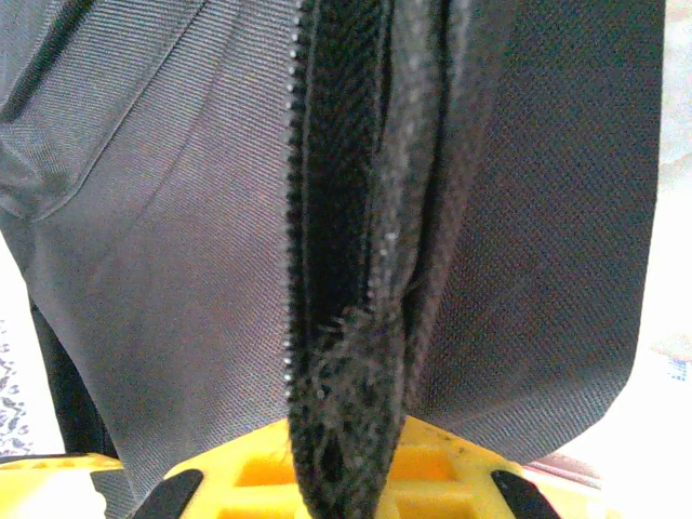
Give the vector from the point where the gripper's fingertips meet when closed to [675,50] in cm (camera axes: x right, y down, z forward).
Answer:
(10.3, -10.3, 4.0)

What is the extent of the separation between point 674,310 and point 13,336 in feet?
2.32

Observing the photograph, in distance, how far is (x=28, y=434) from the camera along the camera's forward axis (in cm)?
58.6

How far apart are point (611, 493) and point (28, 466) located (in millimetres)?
234

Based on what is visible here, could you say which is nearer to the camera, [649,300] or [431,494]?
[431,494]

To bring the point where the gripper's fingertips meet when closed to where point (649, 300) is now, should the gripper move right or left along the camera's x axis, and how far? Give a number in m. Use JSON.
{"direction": "right", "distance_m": 0.107}

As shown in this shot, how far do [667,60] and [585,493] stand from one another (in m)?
0.16

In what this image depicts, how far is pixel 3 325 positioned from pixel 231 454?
25.91 inches

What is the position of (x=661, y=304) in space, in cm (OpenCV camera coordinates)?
(11.0, 1.4, 14.7)

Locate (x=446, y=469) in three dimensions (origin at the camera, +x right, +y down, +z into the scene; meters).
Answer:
(0.016, 0.033, 0.067)

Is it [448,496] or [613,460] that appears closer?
[448,496]

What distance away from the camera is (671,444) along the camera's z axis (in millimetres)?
152

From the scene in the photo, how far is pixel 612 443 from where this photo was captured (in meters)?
0.17

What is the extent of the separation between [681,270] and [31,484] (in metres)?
0.25

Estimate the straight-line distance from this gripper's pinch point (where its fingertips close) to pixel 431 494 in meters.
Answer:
0.04

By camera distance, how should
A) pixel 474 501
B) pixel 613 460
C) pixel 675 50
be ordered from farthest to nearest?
pixel 613 460 > pixel 675 50 > pixel 474 501

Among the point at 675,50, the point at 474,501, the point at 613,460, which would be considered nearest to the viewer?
the point at 474,501

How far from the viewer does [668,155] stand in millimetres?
139

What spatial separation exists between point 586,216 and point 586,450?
0.10m

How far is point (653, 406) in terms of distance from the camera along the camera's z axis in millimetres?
154

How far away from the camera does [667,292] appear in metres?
0.15

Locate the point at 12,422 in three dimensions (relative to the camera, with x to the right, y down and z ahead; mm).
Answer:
(-452, 214, 570)

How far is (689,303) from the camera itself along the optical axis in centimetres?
14.3

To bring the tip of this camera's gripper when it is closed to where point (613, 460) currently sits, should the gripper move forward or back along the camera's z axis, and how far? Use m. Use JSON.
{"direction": "forward", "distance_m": 0.073}

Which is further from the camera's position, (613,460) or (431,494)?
(613,460)

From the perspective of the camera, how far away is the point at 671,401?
15.0cm

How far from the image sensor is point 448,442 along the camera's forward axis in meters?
0.07
